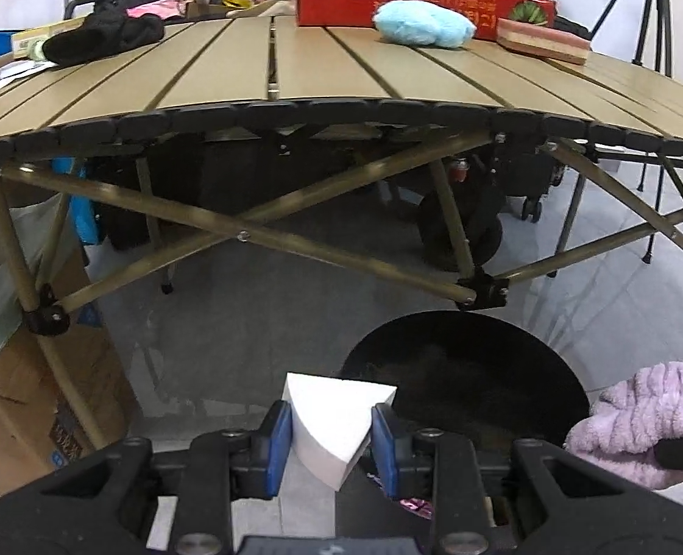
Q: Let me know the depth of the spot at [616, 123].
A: around 226 mm
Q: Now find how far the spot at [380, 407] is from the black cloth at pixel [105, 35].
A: around 408 mm
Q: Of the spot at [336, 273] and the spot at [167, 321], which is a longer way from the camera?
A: the spot at [336, 273]
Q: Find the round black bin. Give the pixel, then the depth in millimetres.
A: [465, 368], 446 mm
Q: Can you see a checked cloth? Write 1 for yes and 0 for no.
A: 0
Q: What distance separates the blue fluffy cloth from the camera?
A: around 349 mm
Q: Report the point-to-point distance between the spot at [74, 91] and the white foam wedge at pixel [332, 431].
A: around 272 mm
